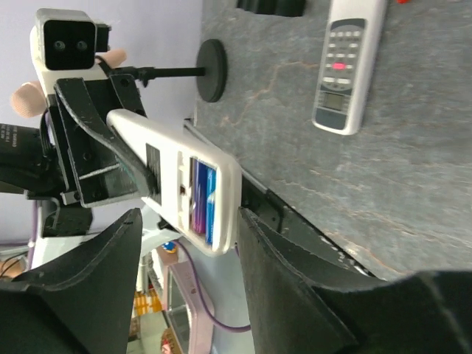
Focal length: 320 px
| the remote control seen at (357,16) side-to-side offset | right 6in |
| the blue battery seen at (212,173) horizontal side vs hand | right |
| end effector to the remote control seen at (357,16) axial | 8in |
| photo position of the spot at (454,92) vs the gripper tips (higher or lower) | higher |
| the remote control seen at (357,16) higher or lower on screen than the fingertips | higher |
